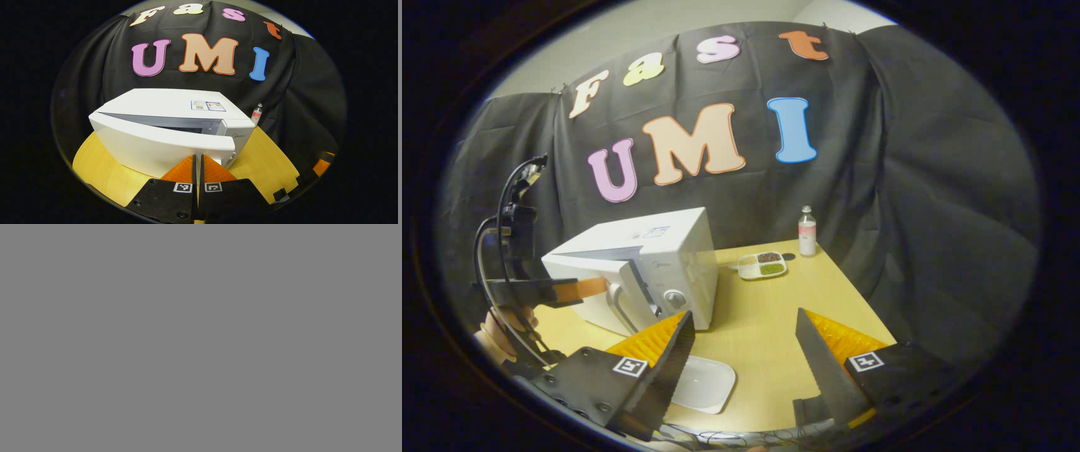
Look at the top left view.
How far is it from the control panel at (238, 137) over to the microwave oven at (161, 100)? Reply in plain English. That's roughly 21 cm.
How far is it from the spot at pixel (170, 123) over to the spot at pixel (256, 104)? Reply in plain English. That's roughly 67 cm.
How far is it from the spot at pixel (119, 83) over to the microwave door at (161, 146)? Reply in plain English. That's roughly 78 cm.
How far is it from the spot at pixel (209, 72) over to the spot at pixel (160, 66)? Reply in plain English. That's roughly 31 cm.
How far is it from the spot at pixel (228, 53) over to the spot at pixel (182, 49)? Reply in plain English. That's roughly 28 cm.
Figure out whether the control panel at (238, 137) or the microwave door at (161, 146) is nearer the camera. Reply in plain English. The microwave door is nearer the lens.
